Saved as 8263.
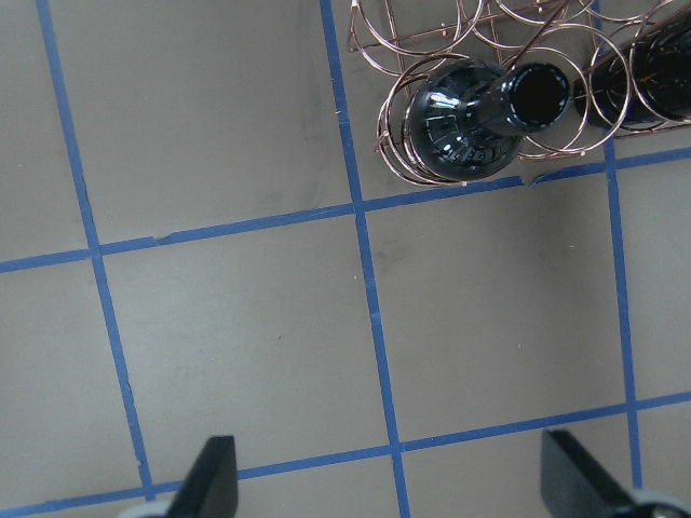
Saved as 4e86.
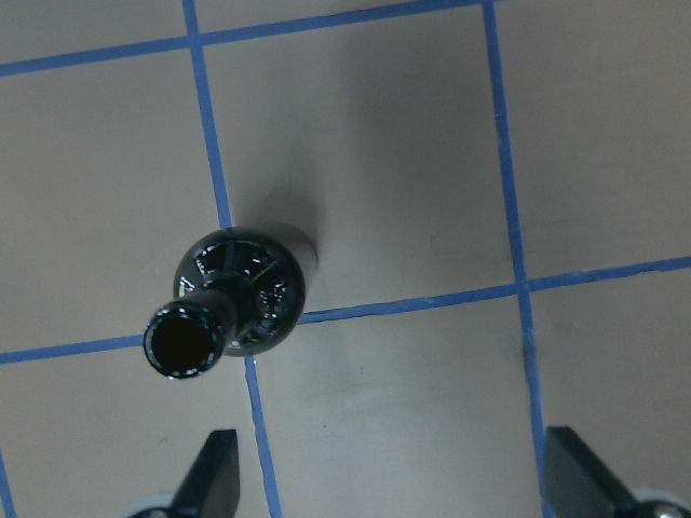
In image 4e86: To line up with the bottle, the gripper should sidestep left.
